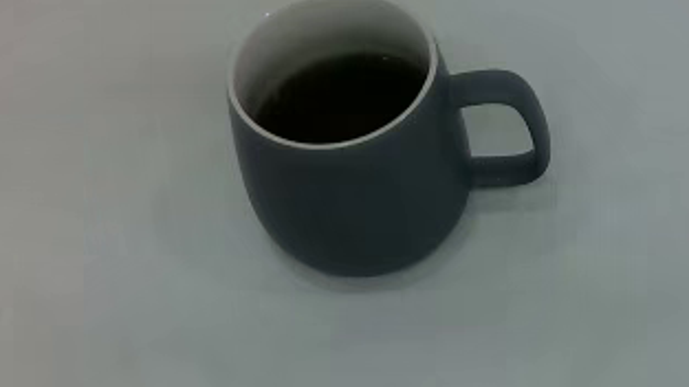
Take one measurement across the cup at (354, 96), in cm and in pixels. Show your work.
True size ≈ 11.3 cm
Edges: (291, 6), (449, 232)
Size in the image = √((449 − 291)² + (232 − 6)²) = 276 px
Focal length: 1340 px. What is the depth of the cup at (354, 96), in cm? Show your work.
Distance = focal length × true size ÷ size in the image = 1340 × 11.3 ÷ 276 = 54.9 cm
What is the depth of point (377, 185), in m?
0.528
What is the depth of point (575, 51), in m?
0.641
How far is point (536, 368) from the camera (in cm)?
55.3
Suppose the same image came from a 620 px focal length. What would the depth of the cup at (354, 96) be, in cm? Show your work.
Distance = focal length × true size ÷ size in the image = 620 × 11.3 ÷ 276 = 25.4 cm
